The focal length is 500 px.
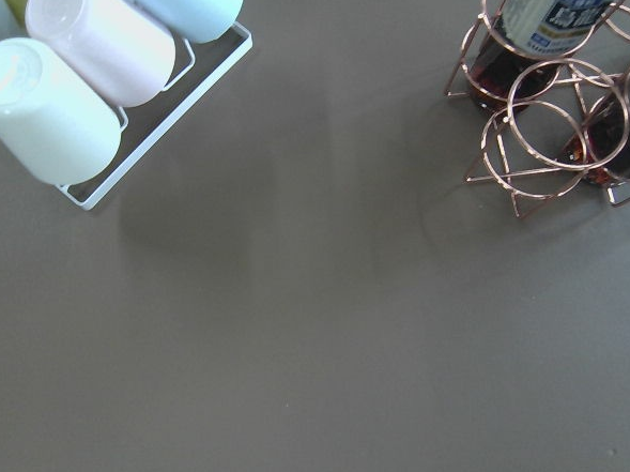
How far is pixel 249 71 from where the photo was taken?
49.4 cm

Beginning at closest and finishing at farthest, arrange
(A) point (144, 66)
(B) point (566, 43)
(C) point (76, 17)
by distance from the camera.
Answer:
(C) point (76, 17), (B) point (566, 43), (A) point (144, 66)

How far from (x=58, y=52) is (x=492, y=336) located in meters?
0.40

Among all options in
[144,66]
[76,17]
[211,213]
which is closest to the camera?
[76,17]

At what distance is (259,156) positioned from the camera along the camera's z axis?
468 millimetres

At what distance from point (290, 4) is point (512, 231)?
316 mm

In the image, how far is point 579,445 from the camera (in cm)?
39.8

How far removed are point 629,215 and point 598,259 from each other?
54 millimetres

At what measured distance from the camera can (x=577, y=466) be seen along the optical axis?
1.291 ft

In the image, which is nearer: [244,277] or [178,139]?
[244,277]

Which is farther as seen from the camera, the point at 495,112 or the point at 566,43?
the point at 495,112

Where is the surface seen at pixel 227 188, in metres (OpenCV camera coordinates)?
(-0.081, -0.043, 0.459)

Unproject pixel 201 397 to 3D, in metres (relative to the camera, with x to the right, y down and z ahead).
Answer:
(-0.093, 0.133, 0.407)

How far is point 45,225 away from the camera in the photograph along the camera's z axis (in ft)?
1.47

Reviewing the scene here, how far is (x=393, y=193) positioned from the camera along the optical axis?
0.46 metres

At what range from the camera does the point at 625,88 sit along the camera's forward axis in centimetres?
36.4

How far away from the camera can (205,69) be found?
490 mm

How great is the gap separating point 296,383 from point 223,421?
6.7 cm

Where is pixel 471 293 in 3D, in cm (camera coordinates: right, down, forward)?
(13.6, 5.0, 43.2)

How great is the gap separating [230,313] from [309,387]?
92 millimetres

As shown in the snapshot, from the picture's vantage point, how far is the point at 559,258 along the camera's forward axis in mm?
442

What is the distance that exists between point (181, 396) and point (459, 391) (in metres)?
0.23

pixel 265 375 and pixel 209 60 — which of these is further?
pixel 209 60
